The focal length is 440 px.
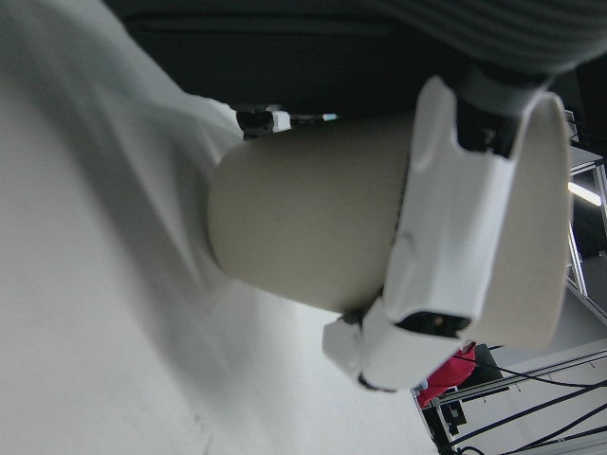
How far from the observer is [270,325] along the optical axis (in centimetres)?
19.0

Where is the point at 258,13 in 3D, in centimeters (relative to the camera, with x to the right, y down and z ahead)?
(-0.8, -3.4, 7.1)

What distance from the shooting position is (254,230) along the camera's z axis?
121 millimetres

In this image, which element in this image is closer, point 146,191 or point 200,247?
point 146,191

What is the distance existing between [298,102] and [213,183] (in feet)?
0.152

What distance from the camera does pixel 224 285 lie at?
0.522 feet

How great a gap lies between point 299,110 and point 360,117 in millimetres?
16

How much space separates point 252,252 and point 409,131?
53mm

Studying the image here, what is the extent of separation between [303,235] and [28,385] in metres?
0.064

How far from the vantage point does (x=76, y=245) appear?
3.78 inches

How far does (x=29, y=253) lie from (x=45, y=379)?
0.024 metres

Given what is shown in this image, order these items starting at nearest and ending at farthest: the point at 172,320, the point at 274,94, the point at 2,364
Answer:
the point at 2,364 → the point at 274,94 → the point at 172,320

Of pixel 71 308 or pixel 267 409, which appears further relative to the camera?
pixel 267 409

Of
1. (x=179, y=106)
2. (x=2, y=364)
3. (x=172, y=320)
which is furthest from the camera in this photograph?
(x=179, y=106)

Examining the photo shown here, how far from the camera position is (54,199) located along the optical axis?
0.309 feet

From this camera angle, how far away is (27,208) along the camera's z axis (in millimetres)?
87

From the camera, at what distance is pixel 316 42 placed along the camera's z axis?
0.247ft

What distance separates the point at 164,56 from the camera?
0.085 meters

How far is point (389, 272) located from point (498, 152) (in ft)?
0.096

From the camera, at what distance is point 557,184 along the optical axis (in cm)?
9.1

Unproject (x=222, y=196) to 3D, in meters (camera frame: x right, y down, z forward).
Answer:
(-0.025, -0.009, 0.130)

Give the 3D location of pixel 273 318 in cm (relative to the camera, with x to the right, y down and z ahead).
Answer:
(-1.4, 4.2, 19.7)

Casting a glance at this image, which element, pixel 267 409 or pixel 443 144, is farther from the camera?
pixel 267 409
